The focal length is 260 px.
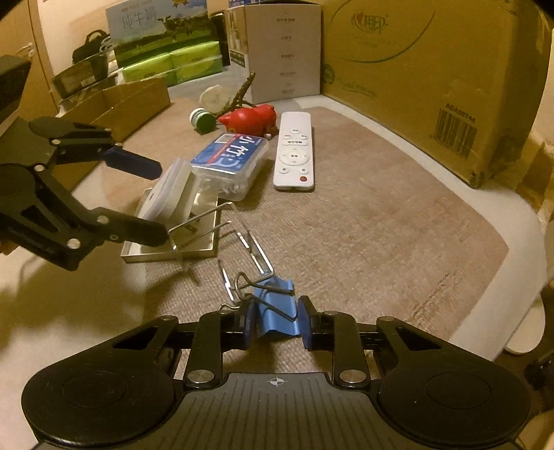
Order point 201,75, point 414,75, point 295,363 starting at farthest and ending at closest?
point 201,75
point 414,75
point 295,363

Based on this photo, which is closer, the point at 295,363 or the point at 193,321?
the point at 295,363

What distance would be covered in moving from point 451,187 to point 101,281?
1.203 feet

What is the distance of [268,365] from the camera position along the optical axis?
0.470ft

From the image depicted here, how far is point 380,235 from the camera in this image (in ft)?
0.667

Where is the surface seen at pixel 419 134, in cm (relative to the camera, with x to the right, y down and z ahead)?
(18.5, -13.5, 27.8)

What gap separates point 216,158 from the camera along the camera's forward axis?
0.714 ft

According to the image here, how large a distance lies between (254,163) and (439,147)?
0.227m

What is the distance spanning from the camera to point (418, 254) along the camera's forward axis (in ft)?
0.616

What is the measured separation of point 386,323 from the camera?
0.084 meters

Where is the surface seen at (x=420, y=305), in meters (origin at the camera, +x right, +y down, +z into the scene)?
(0.101, 0.047, 0.159)

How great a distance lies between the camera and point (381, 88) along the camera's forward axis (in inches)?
11.68

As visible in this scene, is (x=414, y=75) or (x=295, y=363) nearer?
(x=295, y=363)

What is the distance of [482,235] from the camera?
0.193 m

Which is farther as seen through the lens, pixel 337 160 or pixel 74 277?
pixel 337 160

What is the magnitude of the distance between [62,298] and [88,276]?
3.7 cm

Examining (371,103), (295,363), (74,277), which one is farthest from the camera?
(371,103)

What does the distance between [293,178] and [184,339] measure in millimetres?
193

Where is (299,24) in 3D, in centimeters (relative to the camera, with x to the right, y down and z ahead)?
(3.6, -34.7, 30.9)

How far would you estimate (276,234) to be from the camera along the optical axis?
8.32 inches

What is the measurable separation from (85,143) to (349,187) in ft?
0.796

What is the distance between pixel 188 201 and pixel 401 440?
0.187 meters

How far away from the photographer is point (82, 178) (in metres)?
0.296
